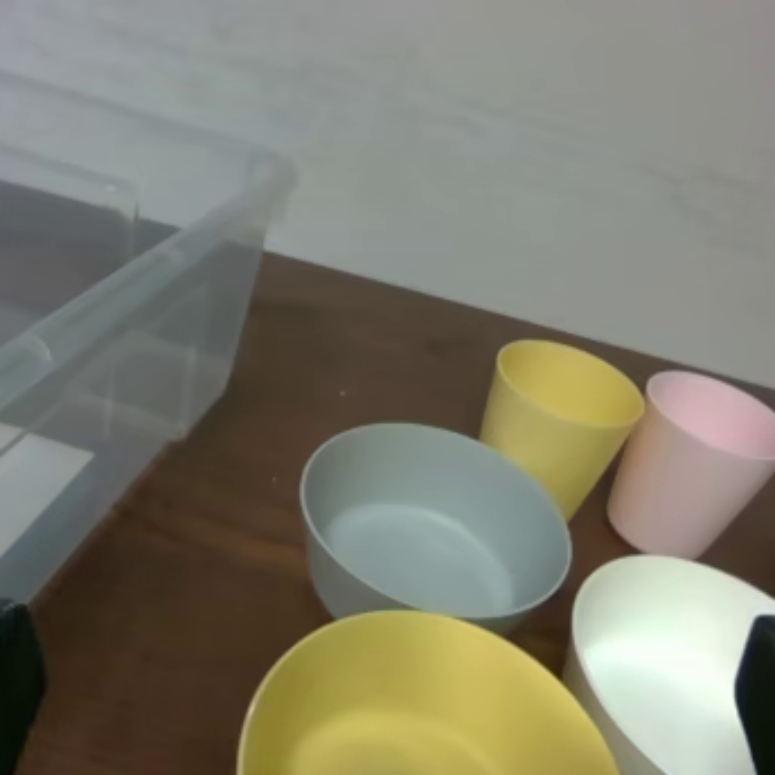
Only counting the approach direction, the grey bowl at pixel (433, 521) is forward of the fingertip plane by 24.0 centimetres.
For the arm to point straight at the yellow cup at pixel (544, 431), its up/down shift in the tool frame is 8.2 centimetres down.
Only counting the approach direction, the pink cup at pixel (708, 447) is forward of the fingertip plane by 23.1 centimetres.
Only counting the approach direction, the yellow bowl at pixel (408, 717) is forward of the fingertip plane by 12.5 centimetres.
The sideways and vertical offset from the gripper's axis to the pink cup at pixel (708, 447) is 15.3 centimetres to the right and 8.9 centimetres down.
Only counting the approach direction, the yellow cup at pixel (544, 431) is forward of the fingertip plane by 23.3 centimetres.
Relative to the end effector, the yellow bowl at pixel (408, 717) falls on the right.
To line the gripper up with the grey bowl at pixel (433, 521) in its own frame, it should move 2.6 centimetres to the right and 13.7 centimetres down.
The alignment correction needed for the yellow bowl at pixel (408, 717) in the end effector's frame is 1.0 centimetres to the right and 14.7 centimetres down.
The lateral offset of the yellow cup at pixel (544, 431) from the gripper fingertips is 7.5 centimetres to the right.
